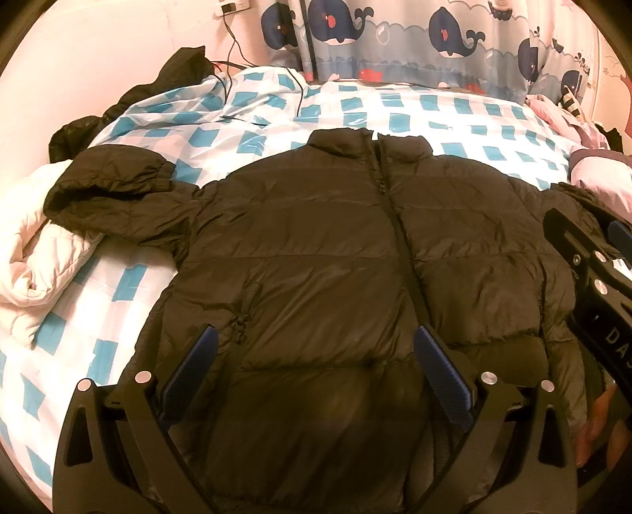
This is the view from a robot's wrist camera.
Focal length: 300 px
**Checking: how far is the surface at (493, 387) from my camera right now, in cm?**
The surface at (493, 387) sits about 6.0 centimetres away.

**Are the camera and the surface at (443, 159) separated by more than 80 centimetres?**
No.

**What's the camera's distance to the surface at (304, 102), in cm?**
I'd say 53.9 centimetres.

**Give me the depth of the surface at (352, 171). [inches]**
13.5 inches, roughly.

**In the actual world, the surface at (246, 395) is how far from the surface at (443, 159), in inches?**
17.3 inches

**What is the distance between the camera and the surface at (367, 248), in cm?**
Depth: 23.6 centimetres.

